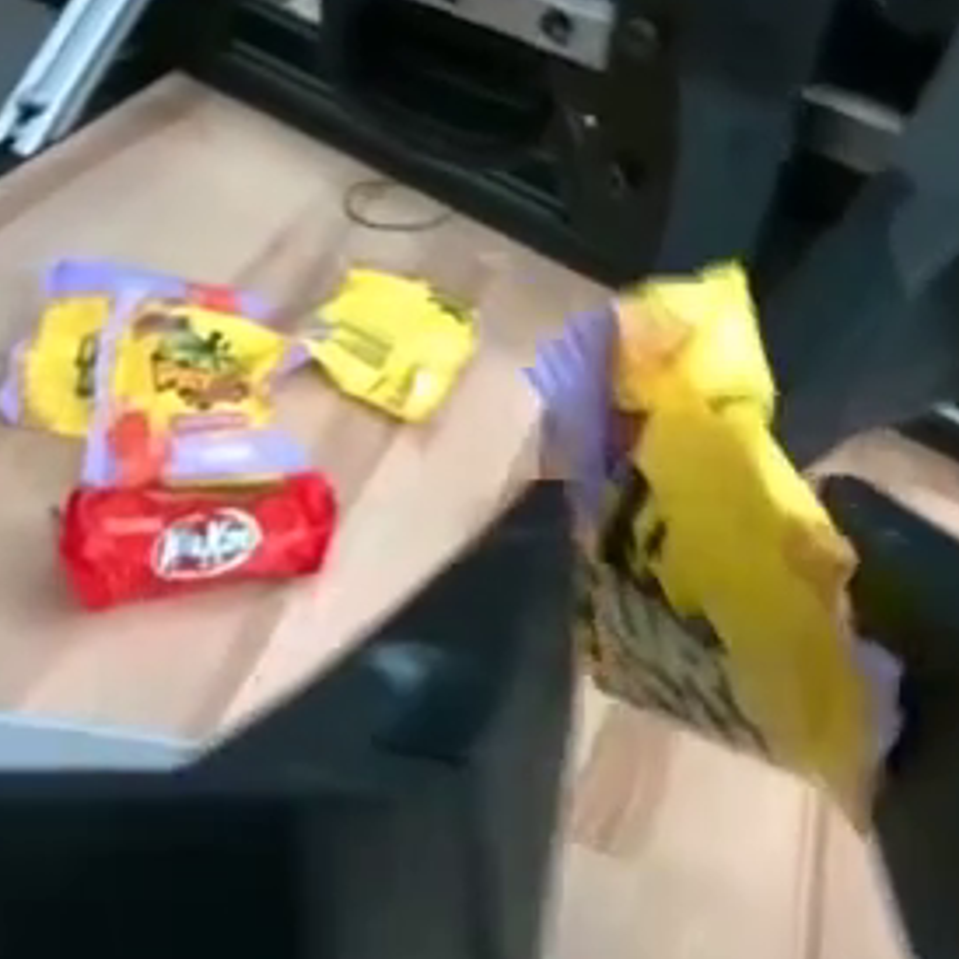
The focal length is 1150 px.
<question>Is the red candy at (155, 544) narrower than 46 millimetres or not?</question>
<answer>yes</answer>
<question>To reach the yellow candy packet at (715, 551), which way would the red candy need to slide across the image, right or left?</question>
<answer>right</answer>
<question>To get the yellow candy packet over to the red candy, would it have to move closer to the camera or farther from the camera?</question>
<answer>farther</answer>
